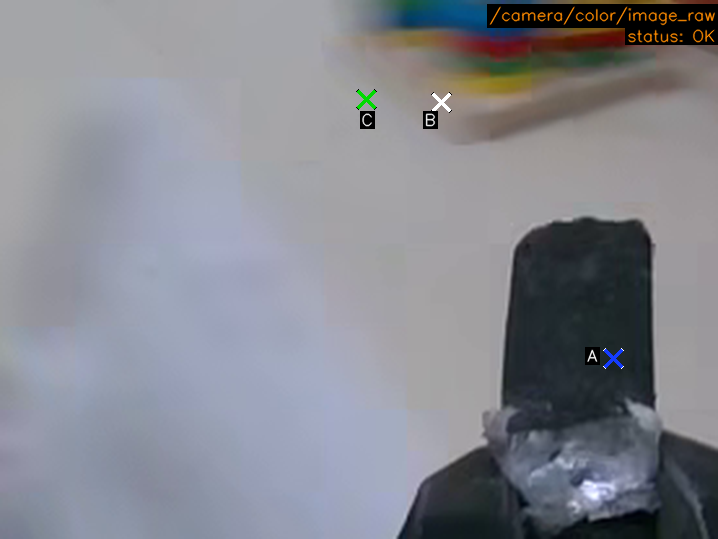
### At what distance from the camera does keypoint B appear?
The depth is 18.8in.

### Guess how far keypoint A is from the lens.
About 3.9in from the camera.

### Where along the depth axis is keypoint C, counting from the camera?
Looks like 19.3in.

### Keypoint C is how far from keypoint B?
My estimate is 1.5in.

